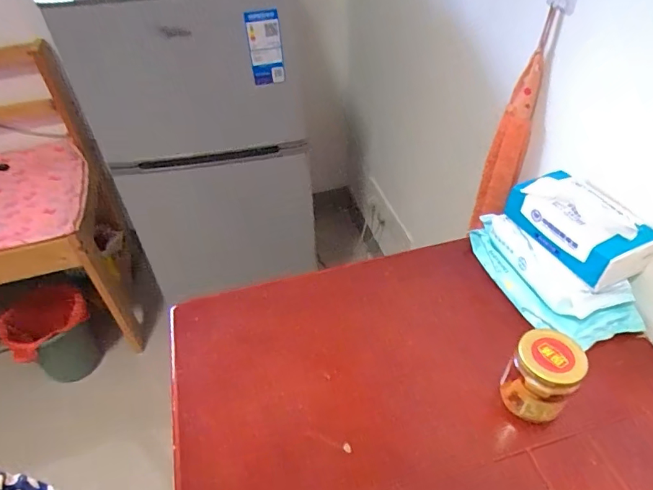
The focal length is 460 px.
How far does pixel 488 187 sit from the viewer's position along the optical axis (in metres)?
0.79

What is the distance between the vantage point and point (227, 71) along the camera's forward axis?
3.706 feet

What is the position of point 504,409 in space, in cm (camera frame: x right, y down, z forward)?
(20.7, 19.1, 52.9)

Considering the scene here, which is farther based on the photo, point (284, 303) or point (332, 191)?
point (332, 191)

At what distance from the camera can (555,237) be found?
0.57 meters

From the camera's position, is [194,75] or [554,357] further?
[194,75]

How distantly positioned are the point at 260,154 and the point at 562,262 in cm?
74.8

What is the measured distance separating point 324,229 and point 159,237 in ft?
2.04

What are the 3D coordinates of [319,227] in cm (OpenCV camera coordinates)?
(-2.6, -6.7, 172.9)

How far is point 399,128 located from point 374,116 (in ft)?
0.30

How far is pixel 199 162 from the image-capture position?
3.522ft

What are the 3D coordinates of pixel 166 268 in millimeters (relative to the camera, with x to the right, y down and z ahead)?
(-492, 71, 1407)

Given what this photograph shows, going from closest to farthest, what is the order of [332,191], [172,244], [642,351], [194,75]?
[642,351], [194,75], [172,244], [332,191]

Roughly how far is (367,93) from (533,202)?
90.9 centimetres

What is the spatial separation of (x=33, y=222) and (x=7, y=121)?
45.6 centimetres

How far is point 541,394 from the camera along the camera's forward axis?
45.9cm

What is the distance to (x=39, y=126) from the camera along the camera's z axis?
1.41 m

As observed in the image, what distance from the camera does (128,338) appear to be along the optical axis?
1476 millimetres

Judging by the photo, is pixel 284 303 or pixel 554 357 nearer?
pixel 554 357

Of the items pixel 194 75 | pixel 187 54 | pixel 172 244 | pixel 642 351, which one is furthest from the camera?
pixel 172 244

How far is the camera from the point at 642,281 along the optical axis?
569 mm

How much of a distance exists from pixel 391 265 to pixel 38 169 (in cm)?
116.5

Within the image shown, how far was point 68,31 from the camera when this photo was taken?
103.1cm
